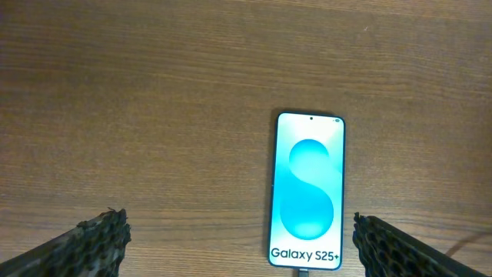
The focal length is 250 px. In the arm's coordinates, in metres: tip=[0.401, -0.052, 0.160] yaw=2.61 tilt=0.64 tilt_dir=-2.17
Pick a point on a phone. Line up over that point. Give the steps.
Phone: at (306, 216)
Spot straight below the gripper: (237, 200)
Error right in the image ~ 0.071 m
Error up in the image ~ -0.016 m
Image right, in the arm's axes = (cos(yaw), sin(yaw)) = (cos(2.61), sin(2.61)) = (-0.862, 0.507)
Image up, in the arm's axes = (-sin(yaw), cos(yaw)) = (-0.507, -0.862)
Move = error right * image right + error up * image up = 0.071 * (-0.862, 0.507) + (-0.016) * (-0.507, -0.862) = (-0.053, 0.050) m
New position = tip + move = (0.401, -0.052) + (-0.053, 0.050) = (0.348, -0.002) m
Length of the move = sqrt((-0.053)**2 + 0.050**2) = 0.073 m
Lined up before moving (within 0.02 m)? 0.073 >= 0.02, so no
